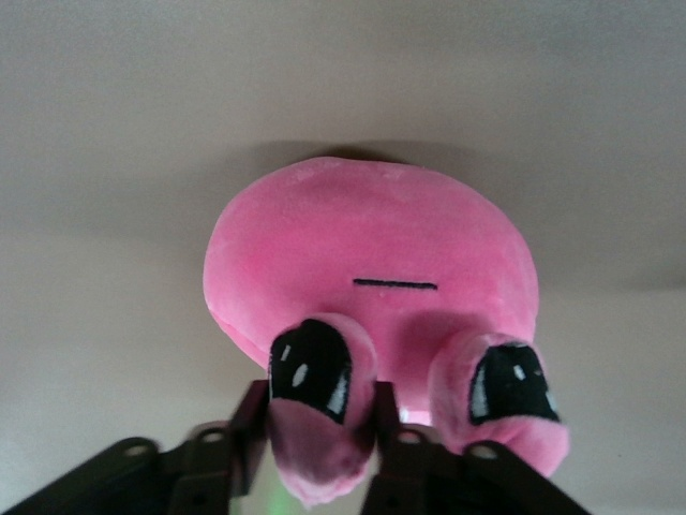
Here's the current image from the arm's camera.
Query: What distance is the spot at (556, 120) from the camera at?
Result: That's 26.1 cm.
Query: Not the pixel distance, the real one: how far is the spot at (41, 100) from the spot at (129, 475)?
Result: roughly 25.2 cm
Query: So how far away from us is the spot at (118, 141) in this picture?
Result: The spot at (118, 141) sits about 26.7 cm away.
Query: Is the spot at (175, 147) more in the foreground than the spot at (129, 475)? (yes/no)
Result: no
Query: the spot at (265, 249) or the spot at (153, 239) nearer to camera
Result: the spot at (265, 249)
